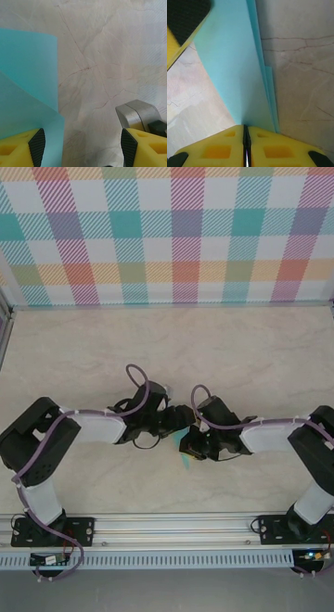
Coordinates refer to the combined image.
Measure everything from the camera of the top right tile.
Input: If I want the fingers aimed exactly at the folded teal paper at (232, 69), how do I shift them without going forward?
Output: left by 0.3 inches / up by 1.5 inches
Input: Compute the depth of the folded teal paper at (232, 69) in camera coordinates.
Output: approx. 3.1 inches
